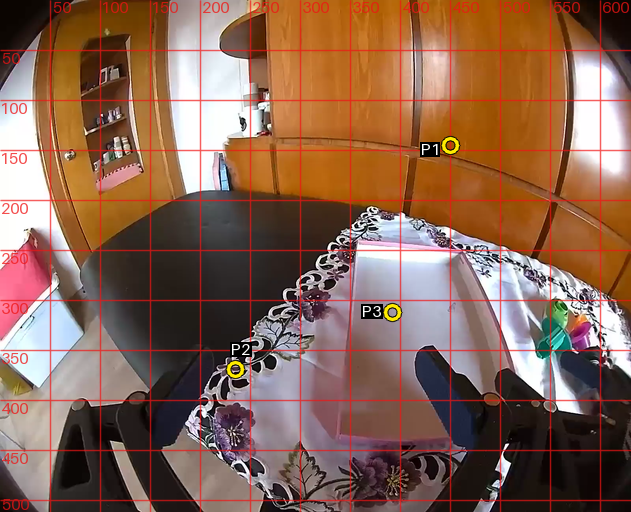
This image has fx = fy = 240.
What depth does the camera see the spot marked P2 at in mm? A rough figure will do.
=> It's roughly 241 millimetres from the lens.
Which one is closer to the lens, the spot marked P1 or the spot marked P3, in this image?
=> The spot marked P3 is closer to the camera.
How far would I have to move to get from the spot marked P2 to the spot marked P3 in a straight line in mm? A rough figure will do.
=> Close to 200 millimetres.
